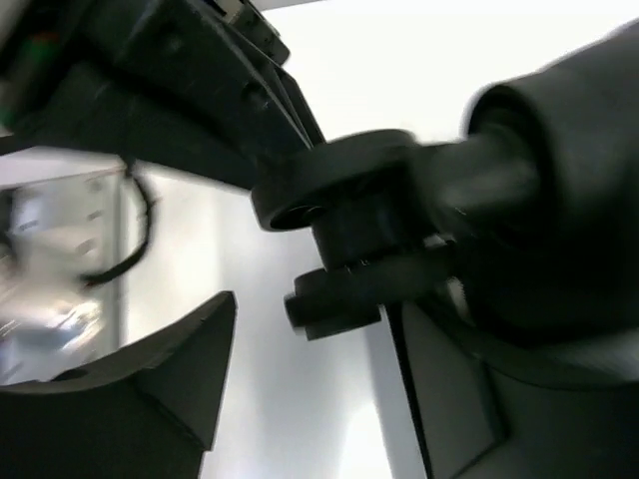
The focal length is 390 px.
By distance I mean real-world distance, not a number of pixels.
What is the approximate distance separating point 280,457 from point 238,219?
0.601ft

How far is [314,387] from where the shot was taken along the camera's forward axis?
28.2cm

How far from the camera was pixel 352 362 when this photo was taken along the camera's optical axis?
11.24 inches

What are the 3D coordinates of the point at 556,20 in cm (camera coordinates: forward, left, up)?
(36.0, -22.3, 21.5)

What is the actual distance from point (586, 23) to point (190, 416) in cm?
46.0

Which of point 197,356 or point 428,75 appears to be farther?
point 428,75

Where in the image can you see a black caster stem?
(344, 215)

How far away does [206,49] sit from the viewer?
0.335 ft

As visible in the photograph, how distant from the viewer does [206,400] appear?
10.9cm

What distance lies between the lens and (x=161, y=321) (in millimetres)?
303

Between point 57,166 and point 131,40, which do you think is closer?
point 131,40

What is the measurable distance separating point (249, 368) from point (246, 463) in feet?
0.21

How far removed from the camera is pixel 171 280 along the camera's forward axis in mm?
313

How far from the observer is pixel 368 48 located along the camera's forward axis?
1.195 ft

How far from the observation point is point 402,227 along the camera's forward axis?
0.388 ft

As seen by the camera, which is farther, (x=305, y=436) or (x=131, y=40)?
(x=305, y=436)

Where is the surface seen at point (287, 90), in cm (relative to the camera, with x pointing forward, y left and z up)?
(16.0, 1.4, 6.5)

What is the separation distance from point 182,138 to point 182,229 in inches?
8.40
